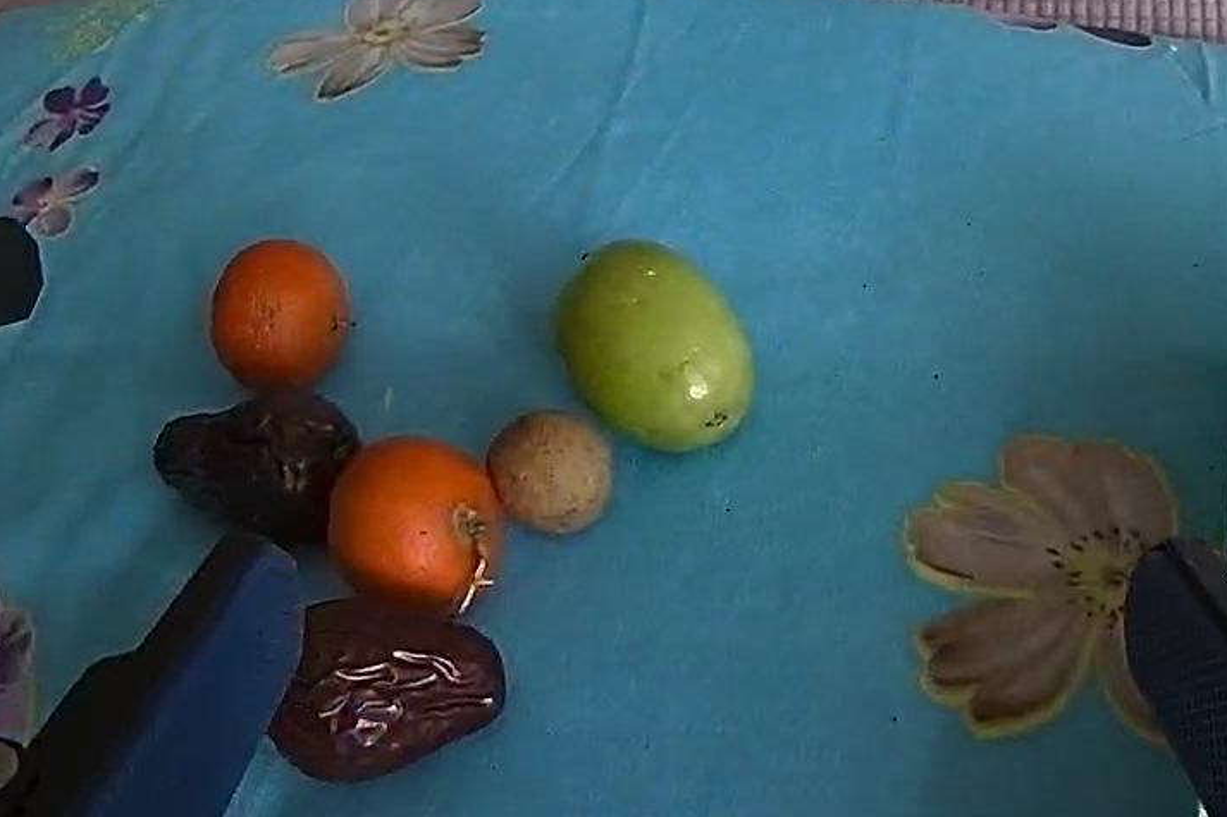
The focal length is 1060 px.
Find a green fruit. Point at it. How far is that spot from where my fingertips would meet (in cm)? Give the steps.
Where the fingertips would meet: at (714, 543), depth ≈ 12.9 cm
Green fruit: at (647, 339), depth ≈ 21.6 cm
Forward = object depth - fingertip depth = 21.6 - 12.9 = 8.7 cm
Right of the fingertips ≈ -1.3 cm
Down from the fingertips ≈ -1.9 cm
Straight-line distance = √(forward² + right² + down²) = √(8.7² + (-1.3)² + (-1.9)²) = 9.0 cm
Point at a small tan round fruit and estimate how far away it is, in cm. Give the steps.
Pixel: (553, 470)
Edge pixels: (548, 411), (548, 534)
Span in the image = 534 - 411 = 123 px
True span ≈ 2.5 cm
Depth = focal length · true span / span in the image = 1060 · 2.5 / 123 = 21.5 cm
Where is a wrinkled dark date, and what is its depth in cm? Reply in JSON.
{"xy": [389, 680], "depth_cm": 16.3}
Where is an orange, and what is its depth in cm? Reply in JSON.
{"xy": [410, 509], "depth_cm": 18.8}
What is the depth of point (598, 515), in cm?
21.3
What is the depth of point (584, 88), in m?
0.340
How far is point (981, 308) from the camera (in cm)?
24.9
